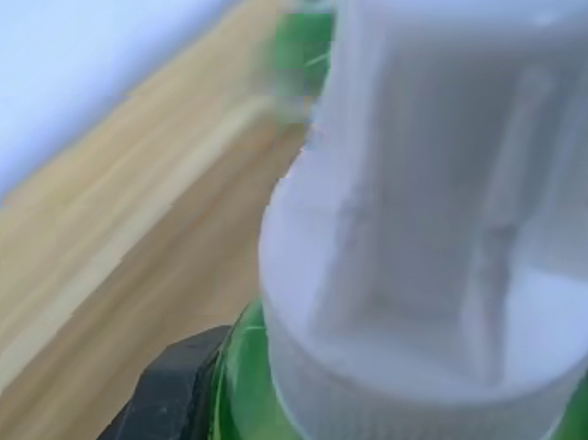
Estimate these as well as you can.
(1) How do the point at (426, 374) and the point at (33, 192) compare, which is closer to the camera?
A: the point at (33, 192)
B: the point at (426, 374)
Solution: B
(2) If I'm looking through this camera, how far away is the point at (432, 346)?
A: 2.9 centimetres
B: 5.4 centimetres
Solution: B
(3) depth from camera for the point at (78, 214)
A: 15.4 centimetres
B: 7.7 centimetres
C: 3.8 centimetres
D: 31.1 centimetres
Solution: D
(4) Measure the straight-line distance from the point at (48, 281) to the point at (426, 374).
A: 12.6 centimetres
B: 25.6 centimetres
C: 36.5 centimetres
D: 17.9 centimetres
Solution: B
